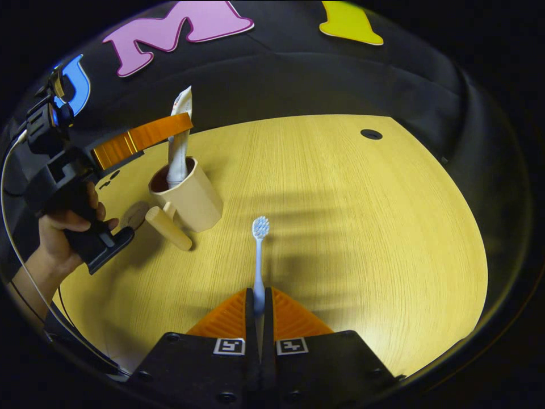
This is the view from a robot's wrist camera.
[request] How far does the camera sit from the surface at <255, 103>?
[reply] Around 44.9 cm.
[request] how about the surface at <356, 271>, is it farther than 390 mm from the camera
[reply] nope
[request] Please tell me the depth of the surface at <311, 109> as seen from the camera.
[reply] The surface at <311, 109> sits about 46.7 cm away.
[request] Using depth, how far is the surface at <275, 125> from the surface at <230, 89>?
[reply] Just about 17.5 cm.
